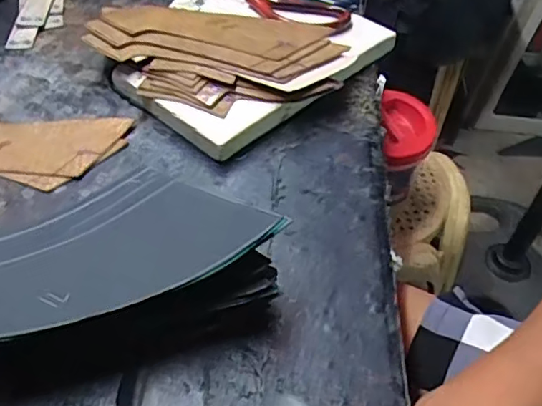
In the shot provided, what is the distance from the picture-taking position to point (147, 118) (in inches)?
17.76

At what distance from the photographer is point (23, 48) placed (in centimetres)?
50.3

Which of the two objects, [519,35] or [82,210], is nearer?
[82,210]

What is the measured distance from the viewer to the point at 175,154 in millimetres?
426

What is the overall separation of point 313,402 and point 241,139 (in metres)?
0.200

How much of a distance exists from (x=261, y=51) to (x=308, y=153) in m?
0.096

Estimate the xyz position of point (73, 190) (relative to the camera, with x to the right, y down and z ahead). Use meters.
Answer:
(-0.137, -0.009, 0.396)

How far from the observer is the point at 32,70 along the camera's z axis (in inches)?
19.05

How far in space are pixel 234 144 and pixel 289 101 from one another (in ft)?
0.186

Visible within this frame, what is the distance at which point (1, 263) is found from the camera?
29.3 cm

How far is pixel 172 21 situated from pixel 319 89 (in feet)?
0.468

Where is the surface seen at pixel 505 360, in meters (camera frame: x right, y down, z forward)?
(0.118, 0.079, 0.288)

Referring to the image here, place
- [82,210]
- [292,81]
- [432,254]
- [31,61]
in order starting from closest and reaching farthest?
[82,210]
[292,81]
[31,61]
[432,254]

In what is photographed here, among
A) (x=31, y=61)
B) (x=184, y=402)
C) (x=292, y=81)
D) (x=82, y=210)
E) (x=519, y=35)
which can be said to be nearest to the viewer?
(x=184, y=402)

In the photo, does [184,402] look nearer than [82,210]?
Yes

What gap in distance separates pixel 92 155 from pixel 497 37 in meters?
1.221

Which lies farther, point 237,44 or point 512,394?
point 237,44

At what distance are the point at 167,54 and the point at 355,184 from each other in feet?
0.606

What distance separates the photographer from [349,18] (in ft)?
1.676

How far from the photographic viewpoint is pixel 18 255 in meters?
0.301

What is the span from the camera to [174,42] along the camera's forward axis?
1.504ft

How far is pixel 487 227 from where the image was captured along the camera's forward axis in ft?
4.525

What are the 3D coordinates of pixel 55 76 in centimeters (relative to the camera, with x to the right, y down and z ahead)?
(-18.5, -10.9, 48.1)
